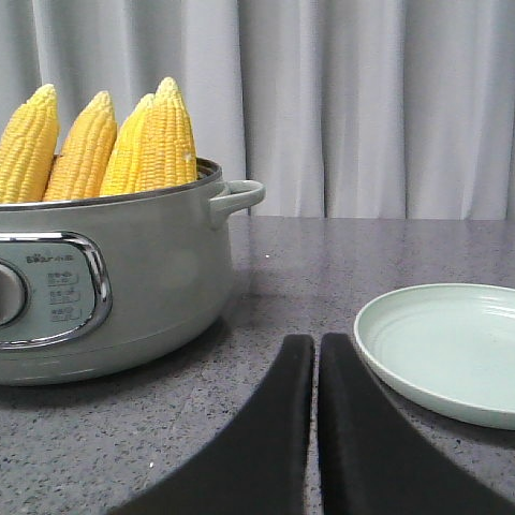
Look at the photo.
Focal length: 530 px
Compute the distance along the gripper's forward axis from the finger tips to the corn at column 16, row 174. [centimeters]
~34.1cm
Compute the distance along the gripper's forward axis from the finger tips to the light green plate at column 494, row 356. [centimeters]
~24.4cm
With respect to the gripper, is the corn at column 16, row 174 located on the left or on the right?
left
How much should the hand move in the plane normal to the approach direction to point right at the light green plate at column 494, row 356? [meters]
right by 0.134m, down by 0.156m
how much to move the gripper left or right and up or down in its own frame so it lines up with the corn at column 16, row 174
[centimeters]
left by 25.0cm, down by 3.8cm
